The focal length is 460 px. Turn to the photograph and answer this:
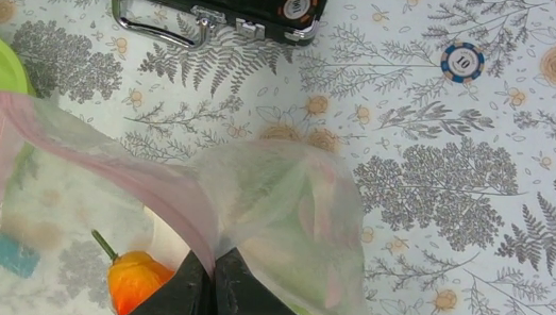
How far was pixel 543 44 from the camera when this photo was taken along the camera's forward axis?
48.3 centimetres

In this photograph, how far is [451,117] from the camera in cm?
47.0

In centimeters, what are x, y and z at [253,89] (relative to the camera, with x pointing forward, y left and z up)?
(46.7, 2.6, 6.7)

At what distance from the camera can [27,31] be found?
1.537ft

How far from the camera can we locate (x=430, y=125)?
1.535 ft

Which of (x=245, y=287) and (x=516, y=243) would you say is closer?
(x=245, y=287)

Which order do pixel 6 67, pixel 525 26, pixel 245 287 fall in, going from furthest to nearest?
pixel 525 26, pixel 6 67, pixel 245 287

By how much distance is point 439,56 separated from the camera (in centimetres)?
47.8

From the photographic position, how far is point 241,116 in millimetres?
463

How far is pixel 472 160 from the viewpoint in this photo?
18.28 inches

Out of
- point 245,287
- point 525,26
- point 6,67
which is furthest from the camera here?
point 525,26

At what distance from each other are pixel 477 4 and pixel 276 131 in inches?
9.11

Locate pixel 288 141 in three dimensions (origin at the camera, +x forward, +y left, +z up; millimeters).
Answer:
(458, -9, 15)

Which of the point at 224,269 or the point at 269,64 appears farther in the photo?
the point at 269,64

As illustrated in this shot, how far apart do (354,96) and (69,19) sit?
1.005 feet

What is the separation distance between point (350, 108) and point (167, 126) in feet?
0.597

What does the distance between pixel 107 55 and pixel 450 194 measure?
0.367 m

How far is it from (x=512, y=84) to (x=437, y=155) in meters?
0.099

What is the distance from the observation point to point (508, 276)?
0.449 meters

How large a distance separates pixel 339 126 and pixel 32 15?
13.52 inches

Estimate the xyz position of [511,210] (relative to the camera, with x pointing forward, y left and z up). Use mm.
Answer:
(458, -217, -51)

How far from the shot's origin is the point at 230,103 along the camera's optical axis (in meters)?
0.464
